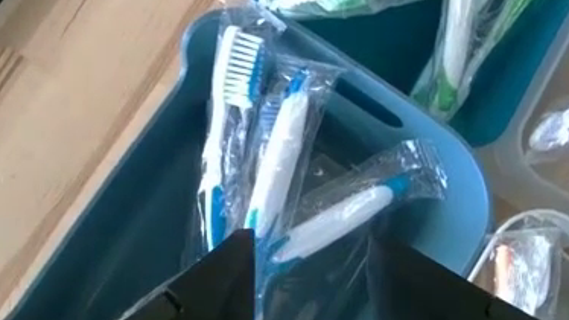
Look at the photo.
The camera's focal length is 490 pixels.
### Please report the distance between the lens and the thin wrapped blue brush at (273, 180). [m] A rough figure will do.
Close to 0.20 m.

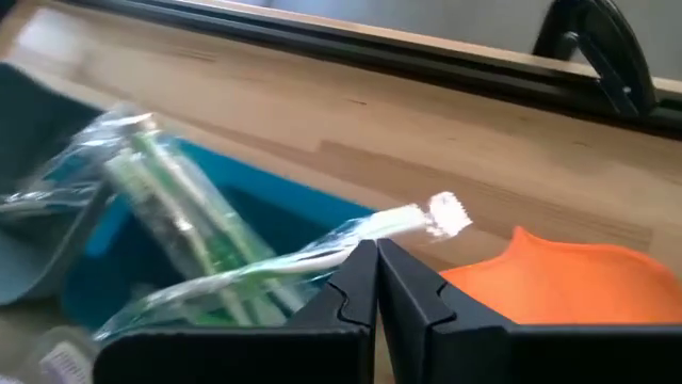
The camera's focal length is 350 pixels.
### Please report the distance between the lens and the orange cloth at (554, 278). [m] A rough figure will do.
Close to 0.18 m.

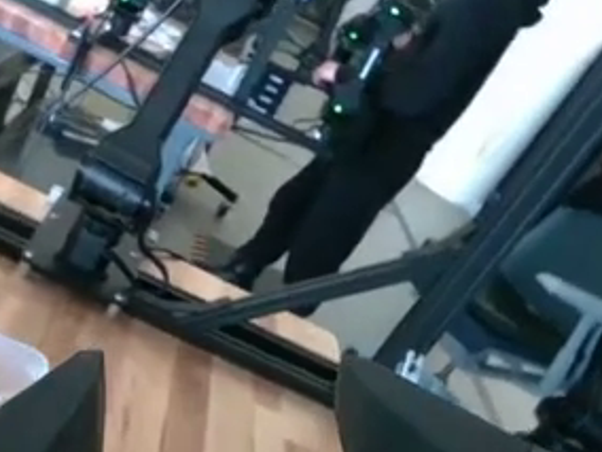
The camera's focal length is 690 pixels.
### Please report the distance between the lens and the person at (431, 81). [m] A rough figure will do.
Close to 1.84 m.

